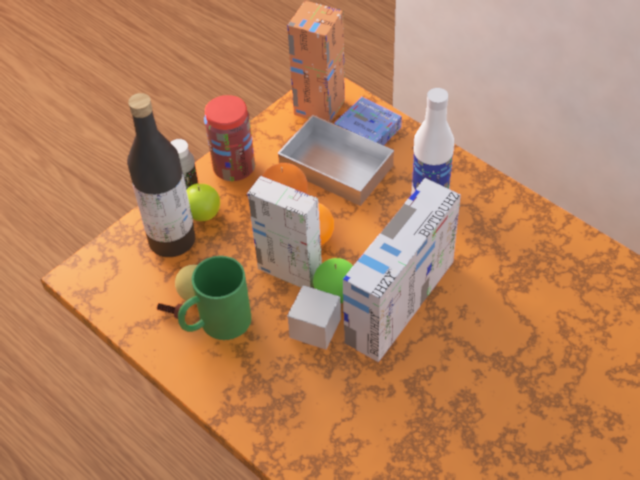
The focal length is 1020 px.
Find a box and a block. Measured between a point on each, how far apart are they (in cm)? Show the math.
Box: pixel (317, 61), depth ≈ 167.1 cm
Block: pixel (314, 317), depth ≈ 145.7 cm
Offset across the image ≈ 40.2 cm
Depth offset = 167.1 - 145.7 = 21.4 cm
Total distance = sqrt(offset across the image^2 + depth offset^2) = sqrt(40.2^2 + 21.4^2) = 45.5 cm
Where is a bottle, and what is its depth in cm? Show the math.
Location: (159, 184)
Edge pixels: (132, 181), (181, 168)
Size in pixels = sqrt((181 - 132)^2 + (181 - 168)^2) = 51 px
True size ≈ 7.2 cm
Depth = focal length * true size / size in pixels = 1020 * 7.2 / 51 = 144.0 cm
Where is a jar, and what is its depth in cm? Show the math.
Location: (229, 138)
Edge pixels: (223, 96), (237, 180)
Size in pixels = sqrt((237 - 223)^2 + (180 - 96)^2) = 85 px
True size ≈ 14.4 cm
Depth = focal length * true size / size in pixels = 1020 * 14.4 / 85 = 172.8 cm
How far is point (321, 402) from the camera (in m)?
1.436
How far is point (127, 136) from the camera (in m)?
3.087
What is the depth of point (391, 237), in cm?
141.3
